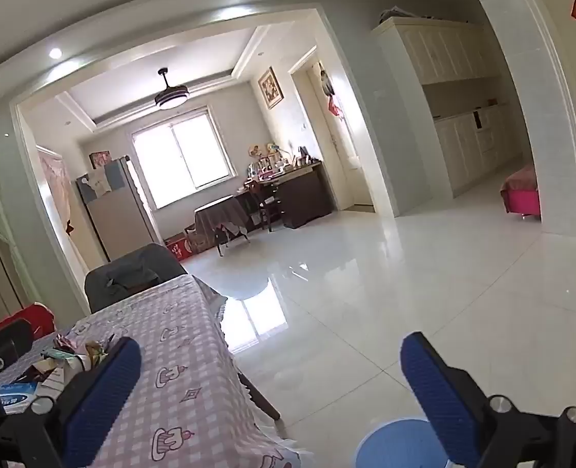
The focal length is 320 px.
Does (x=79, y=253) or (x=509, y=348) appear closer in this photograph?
(x=509, y=348)

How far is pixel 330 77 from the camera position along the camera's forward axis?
315.1cm

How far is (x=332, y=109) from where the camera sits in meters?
3.94

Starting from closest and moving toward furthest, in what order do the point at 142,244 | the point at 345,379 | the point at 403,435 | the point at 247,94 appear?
the point at 403,435
the point at 345,379
the point at 142,244
the point at 247,94

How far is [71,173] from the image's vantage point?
3511mm

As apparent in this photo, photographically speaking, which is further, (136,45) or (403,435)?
(136,45)

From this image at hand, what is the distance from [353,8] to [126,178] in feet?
11.42

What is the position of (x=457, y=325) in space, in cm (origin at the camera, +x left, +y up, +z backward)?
(-80.0, -41.6, -127.6)

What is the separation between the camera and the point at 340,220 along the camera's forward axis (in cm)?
388.1

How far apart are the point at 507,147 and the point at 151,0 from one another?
447.8 centimetres

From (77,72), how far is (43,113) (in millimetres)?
1079

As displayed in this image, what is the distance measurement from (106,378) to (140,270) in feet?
4.80

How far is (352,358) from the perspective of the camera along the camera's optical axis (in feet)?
4.52

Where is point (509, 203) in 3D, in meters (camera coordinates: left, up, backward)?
(-1.699, 0.255, -1.978)

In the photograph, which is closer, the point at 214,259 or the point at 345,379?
the point at 345,379

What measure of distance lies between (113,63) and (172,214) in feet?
9.99

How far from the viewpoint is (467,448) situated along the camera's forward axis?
64mm

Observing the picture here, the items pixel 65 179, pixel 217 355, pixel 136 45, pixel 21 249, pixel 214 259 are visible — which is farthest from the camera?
pixel 214 259

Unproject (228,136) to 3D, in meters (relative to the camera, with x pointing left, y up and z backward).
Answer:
(1.020, 1.724, -5.287)

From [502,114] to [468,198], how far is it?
179.1 centimetres

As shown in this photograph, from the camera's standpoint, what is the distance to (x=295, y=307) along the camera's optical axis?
6.918ft

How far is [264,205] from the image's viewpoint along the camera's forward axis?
465.4cm

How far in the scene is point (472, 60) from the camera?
123.63 inches
